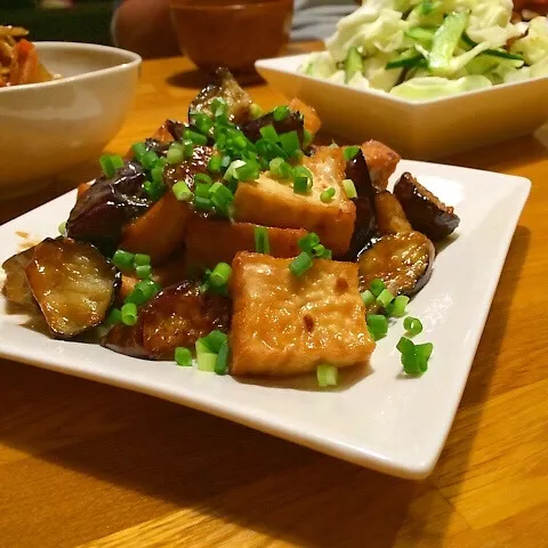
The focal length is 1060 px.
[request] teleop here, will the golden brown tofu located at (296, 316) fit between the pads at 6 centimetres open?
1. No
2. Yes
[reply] 2. Yes
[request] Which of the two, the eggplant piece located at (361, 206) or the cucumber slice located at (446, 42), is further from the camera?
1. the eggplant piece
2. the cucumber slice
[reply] 2. the cucumber slice
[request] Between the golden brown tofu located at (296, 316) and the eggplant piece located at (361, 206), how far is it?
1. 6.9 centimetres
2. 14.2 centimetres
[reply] 1. 6.9 centimetres
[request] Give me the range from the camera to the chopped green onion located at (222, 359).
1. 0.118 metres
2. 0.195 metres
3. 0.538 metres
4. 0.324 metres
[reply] 4. 0.324 metres
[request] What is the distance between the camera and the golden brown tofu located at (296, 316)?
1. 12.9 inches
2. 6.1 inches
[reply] 1. 12.9 inches
